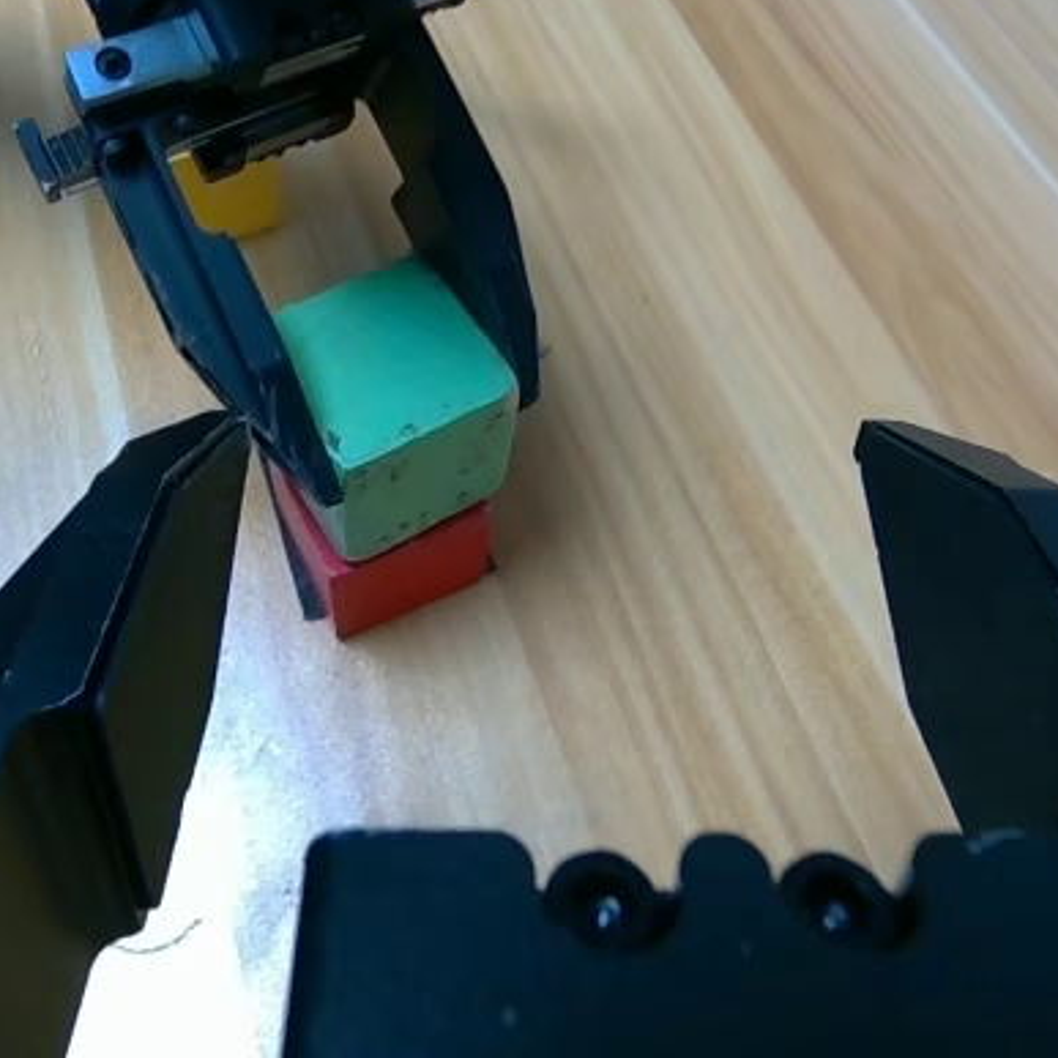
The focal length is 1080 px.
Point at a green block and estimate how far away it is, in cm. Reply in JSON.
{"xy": [408, 386], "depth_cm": 21.3}
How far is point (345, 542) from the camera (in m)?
0.224
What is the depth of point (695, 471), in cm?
29.0
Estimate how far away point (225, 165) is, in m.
0.234
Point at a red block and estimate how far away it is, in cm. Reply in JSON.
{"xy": [438, 564], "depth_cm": 25.4}
